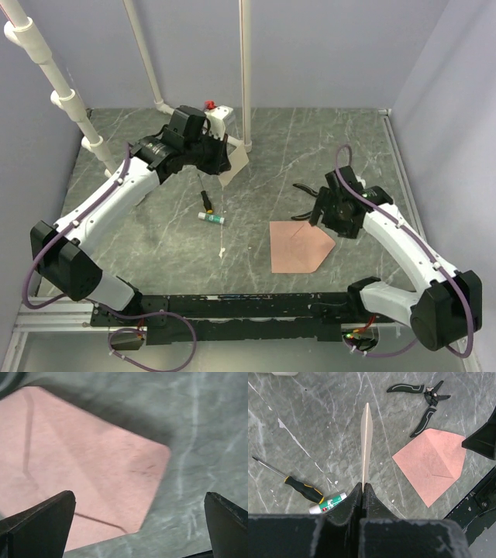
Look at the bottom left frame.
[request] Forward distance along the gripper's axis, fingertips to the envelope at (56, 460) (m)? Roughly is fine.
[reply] about 0.06m
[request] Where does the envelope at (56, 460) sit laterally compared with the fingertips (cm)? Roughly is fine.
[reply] left 8cm
